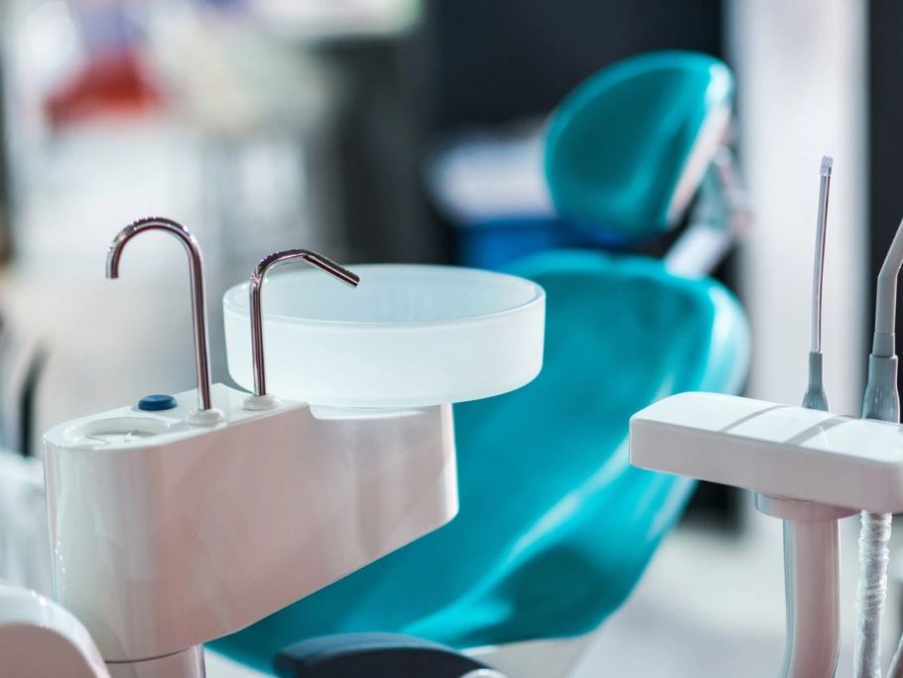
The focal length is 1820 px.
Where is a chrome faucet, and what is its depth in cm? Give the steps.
Location: (195, 300)
Edge pixels: (146, 216), (221, 418)
Size in pixels = sqrt((221 - 146)^2 + (418 - 216)^2) = 215 px
Real size ≈ 15.9 cm
Depth = focal length * real size / size in pixels = 1820 * 15.9 / 215 = 134.6 cm
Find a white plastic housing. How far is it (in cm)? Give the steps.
Location: (230, 512)
Edge pixels: (54, 552), (453, 461)
Size in pixels = sqrt((453 - 54)^2 + (552 - 461)^2) = 409 px
Real size ≈ 30.5 cm
Depth = focal length * real size / size in pixels = 1820 * 30.5 / 409 = 135.7 cm
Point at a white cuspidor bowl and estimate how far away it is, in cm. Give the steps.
Location: (390, 335)
Edge pixels: (225, 338), (543, 332)
Size in pixels = sqrt((543 - 225)^2 + (338 - 332)^2) = 318 px
Real size ≈ 24.9 cm
Depth = focal length * real size / size in pixels = 1820 * 24.9 / 318 = 142.5 cm
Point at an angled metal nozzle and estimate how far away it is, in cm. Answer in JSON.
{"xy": [892, 280], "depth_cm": 134.6}
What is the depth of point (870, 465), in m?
1.264
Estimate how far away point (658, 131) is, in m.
1.973
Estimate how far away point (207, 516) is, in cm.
134.2
